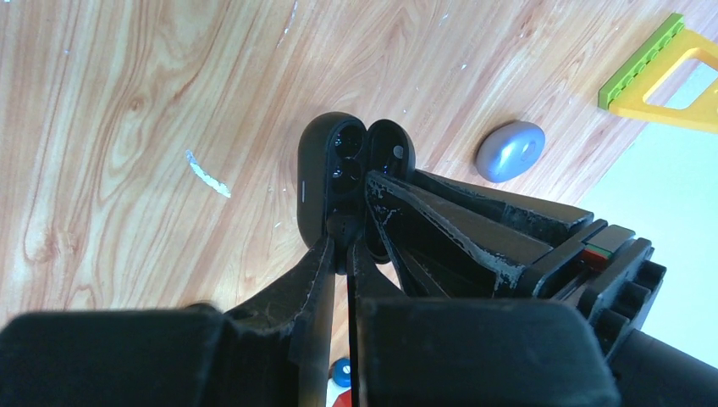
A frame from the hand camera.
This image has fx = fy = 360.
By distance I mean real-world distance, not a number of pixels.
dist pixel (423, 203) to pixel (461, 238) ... 0.024 meters
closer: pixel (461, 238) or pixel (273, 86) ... pixel (461, 238)
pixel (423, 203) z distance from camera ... 0.127 meters
